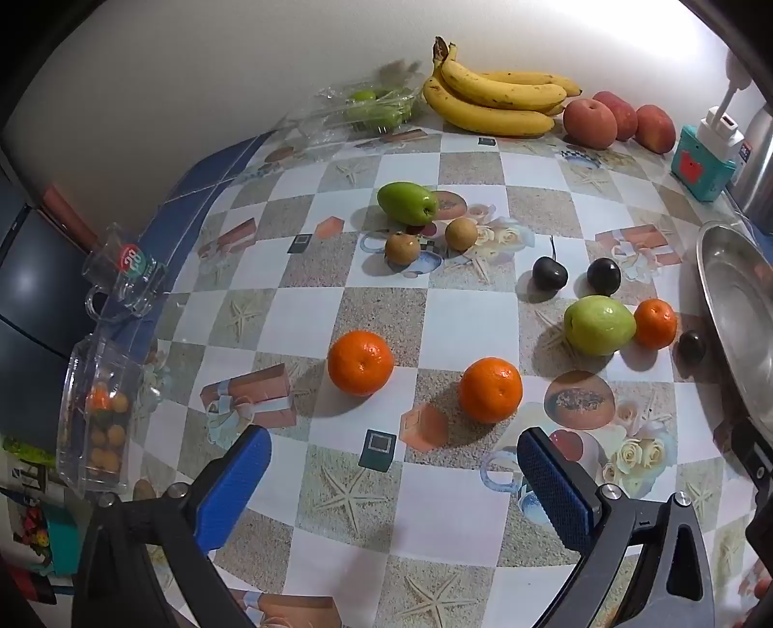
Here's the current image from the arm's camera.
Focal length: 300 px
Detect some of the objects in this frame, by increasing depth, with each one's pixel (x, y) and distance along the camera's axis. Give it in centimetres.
green pear: [597, 325]; 14.5 cm
dark cherry: [603, 275]; 17.0 cm
dark cherry: [548, 275]; 18.1 cm
green pear: [409, 203]; 22.0 cm
yellow banana bunch: [473, 118]; 27.2 cm
clear plastic container: [341, 112]; 29.5 cm
green mango: [381, 119]; 30.2 cm
green mango: [365, 94]; 34.1 cm

